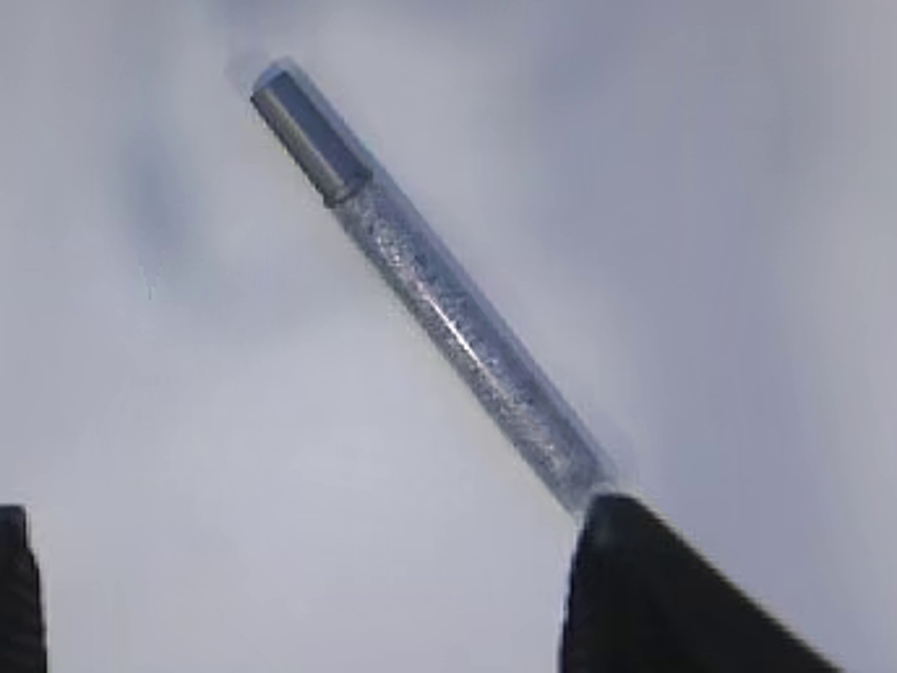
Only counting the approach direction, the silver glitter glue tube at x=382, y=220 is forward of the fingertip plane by 17.7 cm.
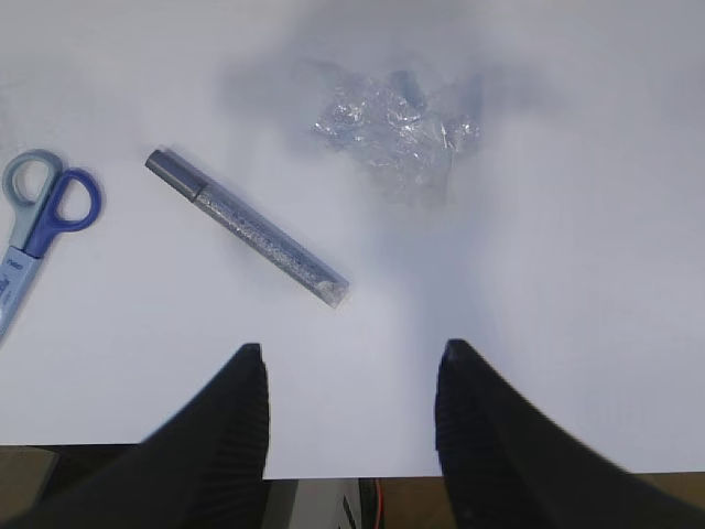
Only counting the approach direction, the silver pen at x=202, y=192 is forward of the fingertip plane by 18.2 cm.
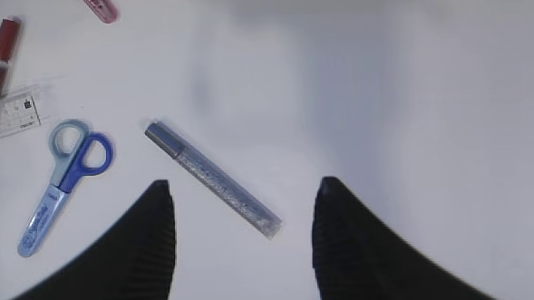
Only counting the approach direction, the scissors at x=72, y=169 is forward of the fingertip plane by 21.4 cm.
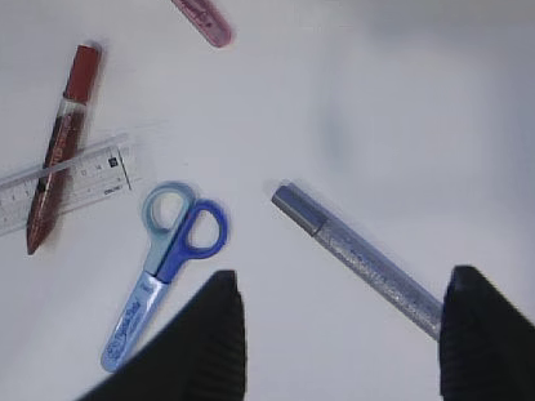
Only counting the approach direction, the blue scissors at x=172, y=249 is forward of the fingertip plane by 22.2 cm.
